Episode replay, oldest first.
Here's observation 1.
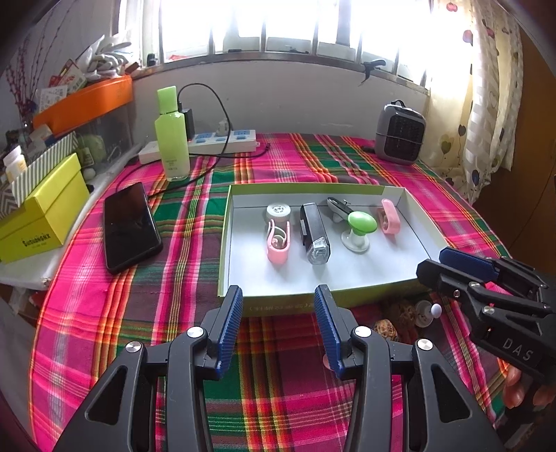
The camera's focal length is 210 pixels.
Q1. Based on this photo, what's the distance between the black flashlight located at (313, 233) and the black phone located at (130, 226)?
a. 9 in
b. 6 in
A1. a.

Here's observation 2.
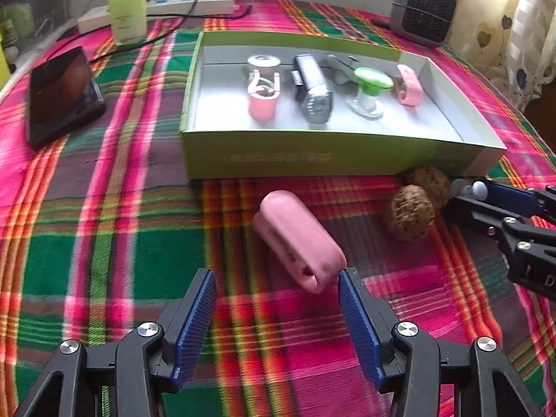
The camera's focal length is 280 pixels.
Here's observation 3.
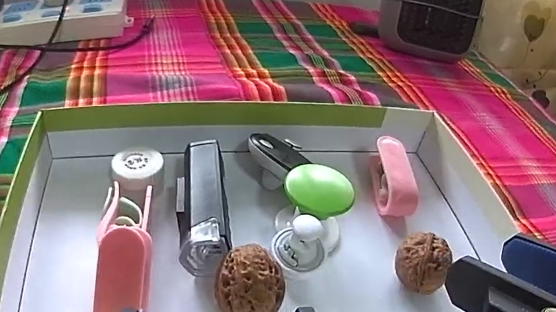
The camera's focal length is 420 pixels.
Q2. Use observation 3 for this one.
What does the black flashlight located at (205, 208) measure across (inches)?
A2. 1 in

